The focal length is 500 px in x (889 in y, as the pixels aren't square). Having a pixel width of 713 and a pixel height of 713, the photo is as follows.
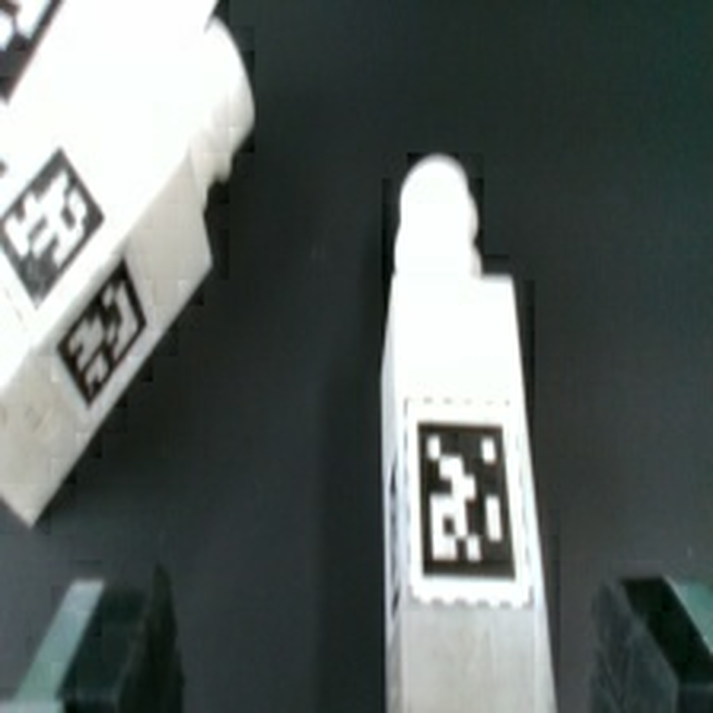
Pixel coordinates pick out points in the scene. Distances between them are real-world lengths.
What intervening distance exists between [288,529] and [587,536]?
0.267ft

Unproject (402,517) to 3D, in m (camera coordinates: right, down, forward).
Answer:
(0.009, 0.020, 0.106)

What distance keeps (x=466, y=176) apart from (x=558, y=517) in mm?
69

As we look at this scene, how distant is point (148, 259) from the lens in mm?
132

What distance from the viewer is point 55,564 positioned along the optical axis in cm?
12.9

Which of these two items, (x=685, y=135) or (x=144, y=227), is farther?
(x=685, y=135)

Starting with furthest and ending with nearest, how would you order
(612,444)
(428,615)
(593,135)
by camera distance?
(593,135) → (612,444) → (428,615)

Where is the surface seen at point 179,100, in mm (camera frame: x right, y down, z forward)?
(-50, -39, 139)

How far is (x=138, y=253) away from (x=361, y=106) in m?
0.081

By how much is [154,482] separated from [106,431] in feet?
0.054

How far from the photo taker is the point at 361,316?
153 millimetres

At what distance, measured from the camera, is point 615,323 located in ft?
0.512

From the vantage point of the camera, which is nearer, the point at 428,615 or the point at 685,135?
the point at 428,615

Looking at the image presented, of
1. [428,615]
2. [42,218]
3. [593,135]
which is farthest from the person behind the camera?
[593,135]

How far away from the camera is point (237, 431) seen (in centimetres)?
14.1

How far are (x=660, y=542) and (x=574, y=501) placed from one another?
0.023 metres

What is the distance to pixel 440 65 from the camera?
181mm

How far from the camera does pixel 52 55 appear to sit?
175 mm

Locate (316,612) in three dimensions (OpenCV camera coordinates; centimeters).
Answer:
(-1.1, 3.8, 12.9)

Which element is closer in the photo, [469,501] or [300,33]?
[469,501]

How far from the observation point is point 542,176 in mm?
170

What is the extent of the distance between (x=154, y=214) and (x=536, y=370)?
11.0cm

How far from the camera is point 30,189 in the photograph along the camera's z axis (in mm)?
125
